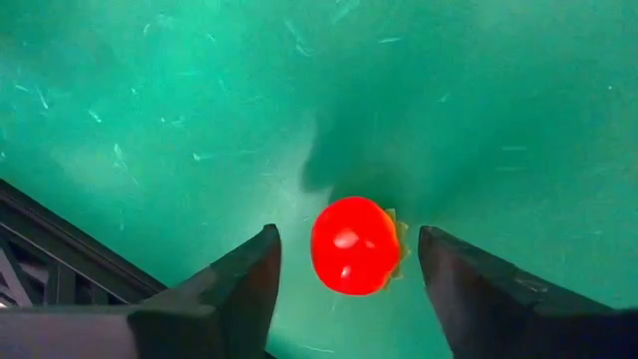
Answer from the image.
Operator: How far from the camera would you say the point at (206, 146) is in centimeters?
Robot: Approximately 12.5 centimeters.
Operator: Compute the depth of the point at (467, 31) in camera coordinates. (Unit: centimeters)
Robot: About 8.8 centimeters from the camera.
Operator: How far into the scene is the red ball located at (351, 244), counting from the camera in centimeters?
Robot: Maybe 9.4 centimeters.
Operator: Estimate how far from the lens the point at (380, 104) is. (Unit: centimeters)
Robot: It's roughly 10.2 centimeters from the lens.
Operator: Judging by depth only, is the point at (220, 216) nearer to the viewer than the point at (308, 341)? Write 1 for yes and 0 for no.
Robot: 1
Operator: How far is the point at (460, 187) from me, looking through this camera in centimeters?
Robot: Somewhere near 10.9 centimeters.
